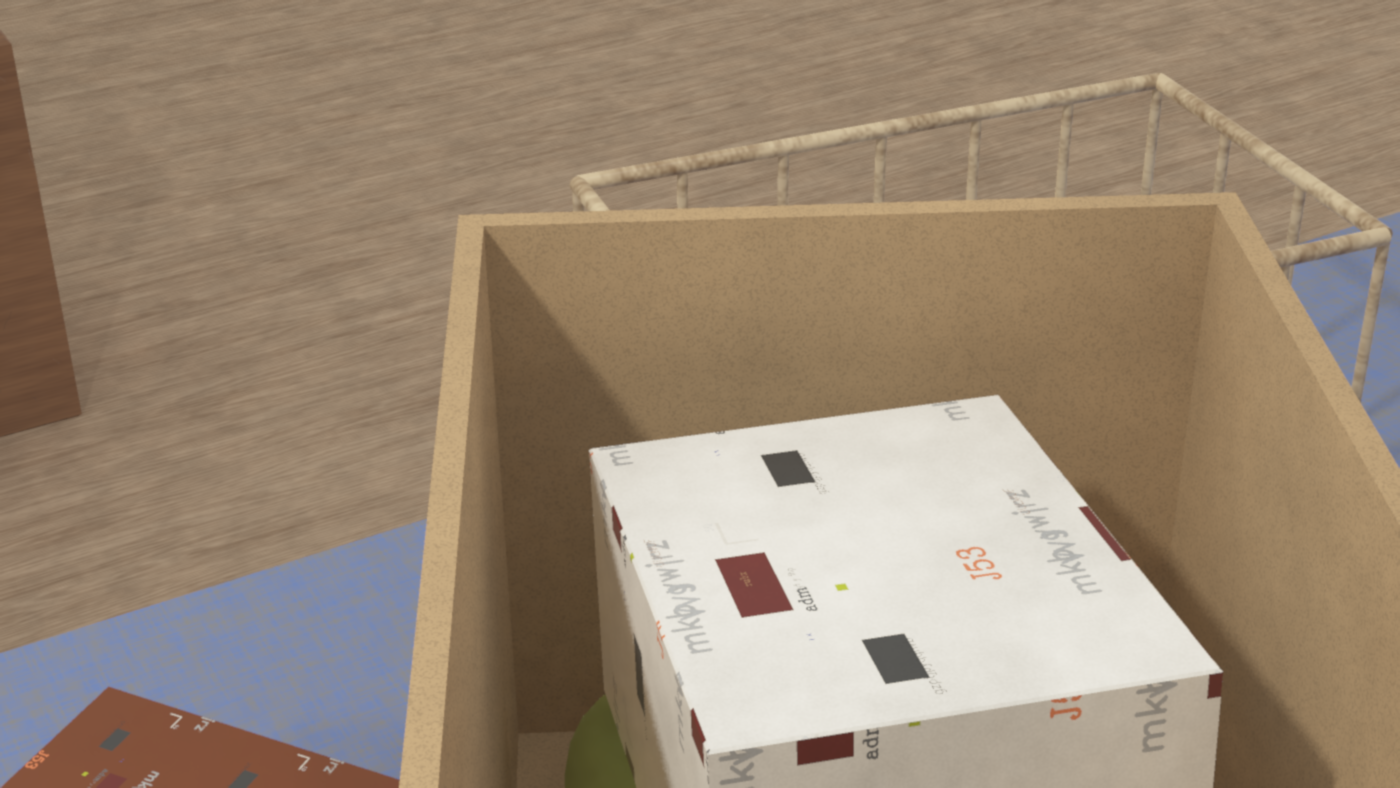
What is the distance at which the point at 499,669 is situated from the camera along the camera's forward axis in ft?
2.31

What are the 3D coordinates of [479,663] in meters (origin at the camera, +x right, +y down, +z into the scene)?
(-0.063, 0.077, 0.610)

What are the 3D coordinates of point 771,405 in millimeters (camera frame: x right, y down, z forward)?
(25, 4, 738)

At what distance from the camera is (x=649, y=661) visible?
1.988ft

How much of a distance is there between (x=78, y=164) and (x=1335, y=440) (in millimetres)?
2828

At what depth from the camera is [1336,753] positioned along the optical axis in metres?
0.60

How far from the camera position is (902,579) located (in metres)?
0.60

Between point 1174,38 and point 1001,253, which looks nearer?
point 1001,253

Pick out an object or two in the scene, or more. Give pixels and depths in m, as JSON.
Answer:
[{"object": "box", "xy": [885, 614], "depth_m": 0.582}]

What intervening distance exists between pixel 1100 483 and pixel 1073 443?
0.069ft

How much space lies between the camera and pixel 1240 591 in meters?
0.69

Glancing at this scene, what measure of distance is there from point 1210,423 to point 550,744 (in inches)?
10.78

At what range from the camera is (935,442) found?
2.207 ft

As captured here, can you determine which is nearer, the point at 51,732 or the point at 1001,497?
the point at 1001,497

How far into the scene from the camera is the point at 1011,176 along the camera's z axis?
311.4 centimetres

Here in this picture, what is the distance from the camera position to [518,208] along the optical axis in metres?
3.04

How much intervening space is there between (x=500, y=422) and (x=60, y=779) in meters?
0.19

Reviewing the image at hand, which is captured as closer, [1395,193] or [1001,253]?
[1001,253]
